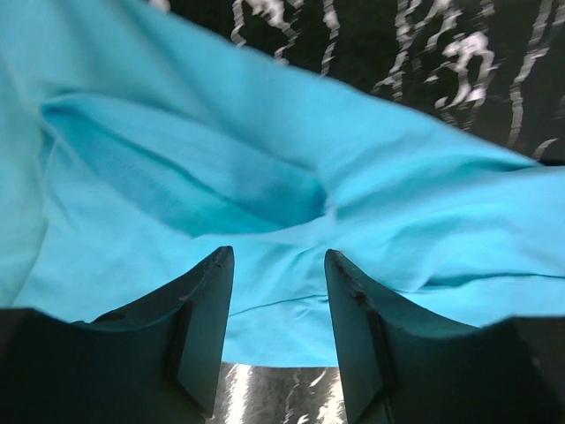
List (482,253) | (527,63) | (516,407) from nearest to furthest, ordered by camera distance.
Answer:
(516,407)
(527,63)
(482,253)

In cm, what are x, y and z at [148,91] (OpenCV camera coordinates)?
(-7.5, -6.8, 18.9)

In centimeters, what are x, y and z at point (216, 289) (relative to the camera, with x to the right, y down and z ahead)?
(-2.3, 2.5, 11.6)

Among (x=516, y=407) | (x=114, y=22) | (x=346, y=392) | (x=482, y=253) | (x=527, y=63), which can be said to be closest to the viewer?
(x=516, y=407)

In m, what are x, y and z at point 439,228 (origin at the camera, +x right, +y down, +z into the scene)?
(0.108, 0.009, 0.238)

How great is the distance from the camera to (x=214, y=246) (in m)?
0.216

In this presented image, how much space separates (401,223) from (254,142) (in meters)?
0.110

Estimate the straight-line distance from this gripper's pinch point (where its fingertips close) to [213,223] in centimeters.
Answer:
7.4

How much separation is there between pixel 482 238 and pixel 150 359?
0.821ft

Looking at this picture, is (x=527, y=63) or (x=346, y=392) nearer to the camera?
(x=346, y=392)

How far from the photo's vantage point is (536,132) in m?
0.233

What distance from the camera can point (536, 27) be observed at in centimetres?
20.9

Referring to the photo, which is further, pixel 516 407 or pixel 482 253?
pixel 482 253

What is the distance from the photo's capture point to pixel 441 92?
21.4 cm

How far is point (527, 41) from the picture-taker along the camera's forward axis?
0.211 meters

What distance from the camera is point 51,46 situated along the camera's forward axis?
0.175m

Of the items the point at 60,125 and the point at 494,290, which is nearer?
the point at 60,125

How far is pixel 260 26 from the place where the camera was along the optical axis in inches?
7.35

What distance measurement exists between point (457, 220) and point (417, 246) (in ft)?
0.109

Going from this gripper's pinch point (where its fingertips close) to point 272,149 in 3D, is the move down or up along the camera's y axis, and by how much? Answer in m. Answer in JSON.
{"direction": "up", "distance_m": 0.059}

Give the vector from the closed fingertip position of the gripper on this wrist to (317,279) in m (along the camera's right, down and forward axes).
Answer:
(0.026, 0.026, 0.094)

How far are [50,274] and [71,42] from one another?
13.8 centimetres

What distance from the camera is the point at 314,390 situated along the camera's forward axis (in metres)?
0.285

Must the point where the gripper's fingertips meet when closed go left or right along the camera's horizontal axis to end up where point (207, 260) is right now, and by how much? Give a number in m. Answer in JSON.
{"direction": "left", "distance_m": 0.026}

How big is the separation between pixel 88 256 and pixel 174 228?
6.1 centimetres

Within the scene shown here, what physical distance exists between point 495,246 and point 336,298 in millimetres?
185

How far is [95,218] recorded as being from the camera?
8.16 inches
